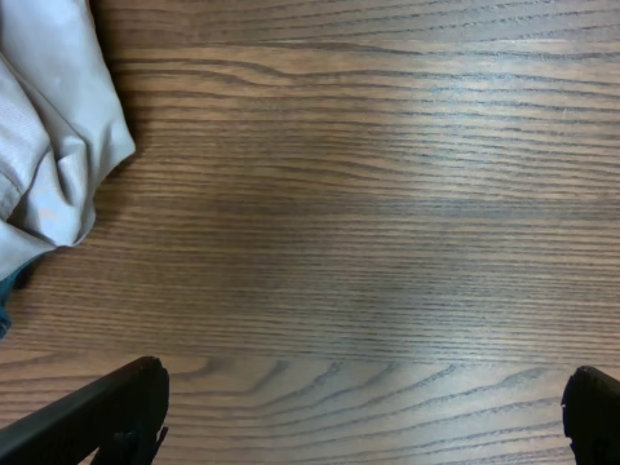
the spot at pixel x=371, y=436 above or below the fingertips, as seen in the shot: below
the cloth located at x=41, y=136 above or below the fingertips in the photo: above
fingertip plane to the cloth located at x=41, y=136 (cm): 8
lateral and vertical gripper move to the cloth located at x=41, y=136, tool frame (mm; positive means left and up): [+118, +38]
